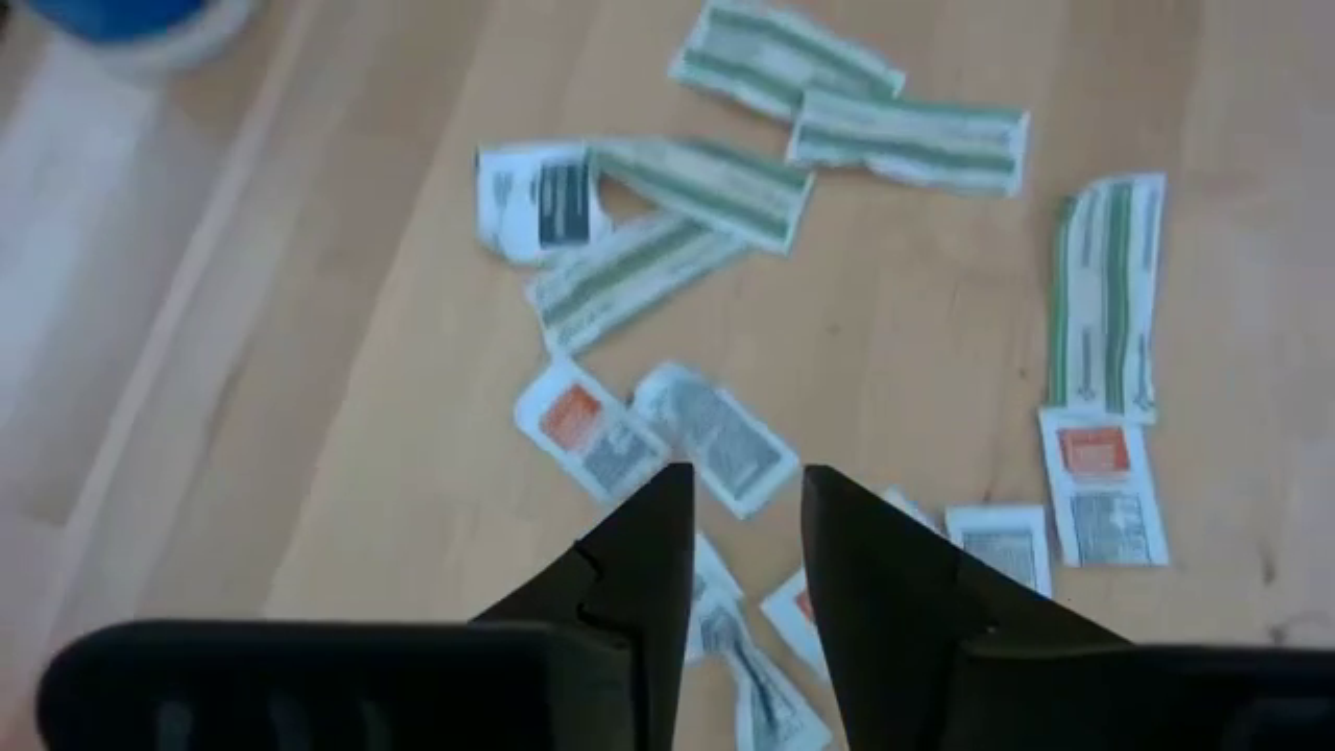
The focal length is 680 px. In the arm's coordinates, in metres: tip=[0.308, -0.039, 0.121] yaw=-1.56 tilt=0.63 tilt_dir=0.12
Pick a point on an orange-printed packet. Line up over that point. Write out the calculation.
Orange-printed packet: at (1100, 480)
Where the gripper would land: (733, 535)
Gap right in the picture ≈ 0.121 m
Gap up in the picture ≈ 0.016 m
Picture right, in the arm's axes = (cos(yaw), sin(yaw)) = (cos(-1.56), sin(-1.56)) = (0.011, -1.000)
Picture up, in the arm's axes = (-sin(yaw), cos(yaw)) = (1.000, 0.011)
Move = gap right × picture right + gap up × picture up = 0.121 × (0.011, -1.000) + 0.016 × (1.000, 0.011) = (0.017, -0.121) m
Target = tip + move = (0.308, -0.039) + (0.017, -0.121) = (0.325, -0.160) m
Length of the move = √(0.017² + (-0.121)²) = 0.122 m
Lined up to begin with (within 0.02 m)? 0.122 ≥ 0.02, so no
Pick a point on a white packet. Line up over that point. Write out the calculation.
White packet: at (743, 459)
Where the gripper would land: (733, 535)
Gap right in the picture ≈ 0.004 m
Gap up in the picture ≈ 0.025 m
Picture right, in the arm's axes = (cos(yaw), sin(yaw)) = (cos(-1.56), sin(-1.56)) = (0.011, -1.000)
Picture up, in the arm's axes = (-sin(yaw), cos(yaw)) = (1.000, 0.011)
Move = gap right × picture right + gap up × picture up = 0.004 × (0.011, -1.000) + 0.025 × (1.000, 0.011) = (0.025, -0.004) m
Target = tip + move = (0.308, -0.039) + (0.025, -0.004) = (0.333, -0.043) m
Length of the move = √(0.025² + (-0.004)²) = 0.025 m
Lined up to begin with (within 0.02 m)? 0.025 ≥ 0.02, so no
